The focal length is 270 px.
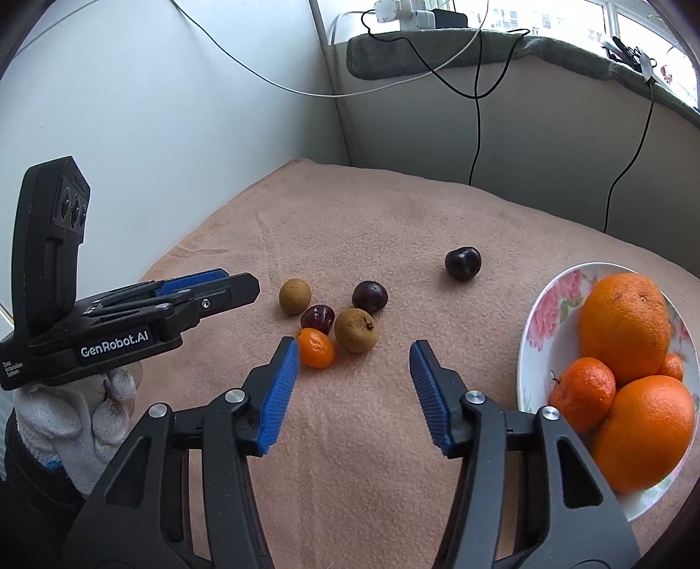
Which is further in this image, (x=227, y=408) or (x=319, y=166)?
(x=319, y=166)

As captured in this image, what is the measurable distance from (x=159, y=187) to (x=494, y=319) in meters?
0.374

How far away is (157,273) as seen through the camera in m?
0.275

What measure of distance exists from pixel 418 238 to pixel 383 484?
19.4 cm

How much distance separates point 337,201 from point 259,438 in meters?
0.275

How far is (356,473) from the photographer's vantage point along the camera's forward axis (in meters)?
0.118

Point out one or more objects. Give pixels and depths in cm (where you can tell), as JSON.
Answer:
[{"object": "kumquat", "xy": [316, 348], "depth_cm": 16.2}, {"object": "cloth", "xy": [394, 219], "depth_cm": 26.1}, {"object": "plate", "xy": [551, 307], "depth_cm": 13.4}, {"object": "oranges", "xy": [626, 328]}]

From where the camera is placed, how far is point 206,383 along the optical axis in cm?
17.3

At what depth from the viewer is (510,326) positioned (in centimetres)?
16.0

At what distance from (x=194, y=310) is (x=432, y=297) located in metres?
0.156

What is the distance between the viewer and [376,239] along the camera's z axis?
247mm

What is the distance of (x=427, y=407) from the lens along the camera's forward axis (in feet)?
0.270

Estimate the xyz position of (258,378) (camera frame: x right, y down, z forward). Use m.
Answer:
(-0.032, 0.035, 0.084)

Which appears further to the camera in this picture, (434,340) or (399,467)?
(434,340)

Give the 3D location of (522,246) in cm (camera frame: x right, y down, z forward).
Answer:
(15.1, -2.6, 20.4)

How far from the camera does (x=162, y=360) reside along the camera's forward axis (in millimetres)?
192

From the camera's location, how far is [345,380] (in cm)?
16.2
